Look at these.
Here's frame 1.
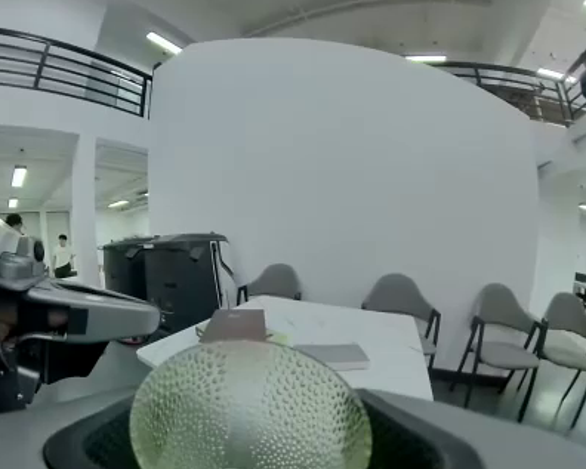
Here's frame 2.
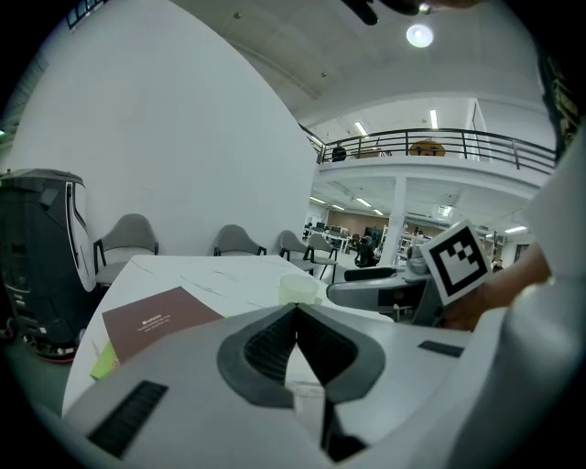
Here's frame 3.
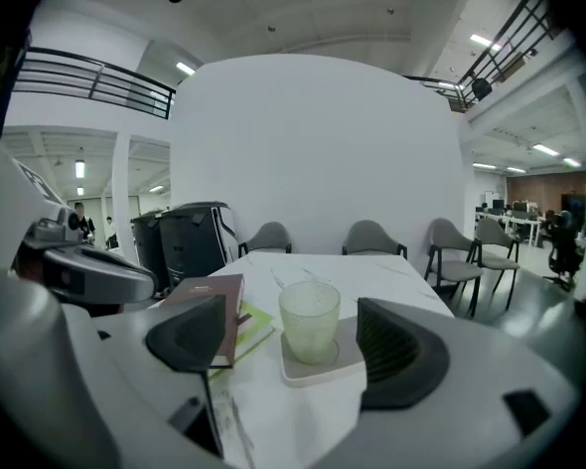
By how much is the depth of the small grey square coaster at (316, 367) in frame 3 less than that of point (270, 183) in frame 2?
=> 1.39 m.
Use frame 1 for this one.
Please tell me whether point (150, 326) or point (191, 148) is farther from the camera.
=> Point (191, 148).
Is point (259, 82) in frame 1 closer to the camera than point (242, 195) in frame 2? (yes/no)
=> No.
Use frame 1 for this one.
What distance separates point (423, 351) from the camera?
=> Roughly 1.10 m.
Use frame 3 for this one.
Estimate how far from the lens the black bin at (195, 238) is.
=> Roughly 1.12 m.
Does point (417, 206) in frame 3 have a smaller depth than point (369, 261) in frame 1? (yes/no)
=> Yes.
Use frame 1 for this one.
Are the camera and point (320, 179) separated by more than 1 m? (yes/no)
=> Yes.
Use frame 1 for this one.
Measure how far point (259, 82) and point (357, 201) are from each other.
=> Roughly 1.51 m.
